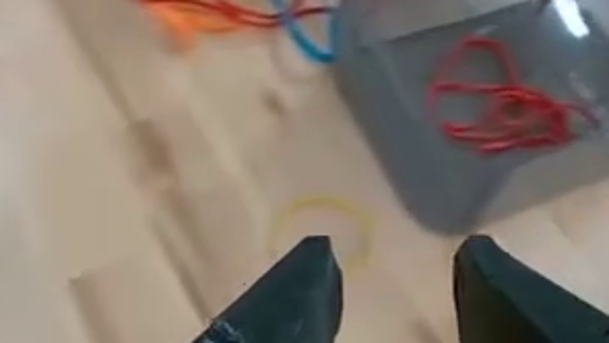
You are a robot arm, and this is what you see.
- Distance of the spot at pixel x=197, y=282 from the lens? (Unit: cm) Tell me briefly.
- Around 30.5 cm.
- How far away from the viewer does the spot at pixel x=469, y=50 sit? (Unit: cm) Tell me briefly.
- Around 38.4 cm.
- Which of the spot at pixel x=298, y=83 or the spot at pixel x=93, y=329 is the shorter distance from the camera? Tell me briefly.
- Pretty sure it's the spot at pixel x=93, y=329.
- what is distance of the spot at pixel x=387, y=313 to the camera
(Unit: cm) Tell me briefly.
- I'd say 30.5 cm.
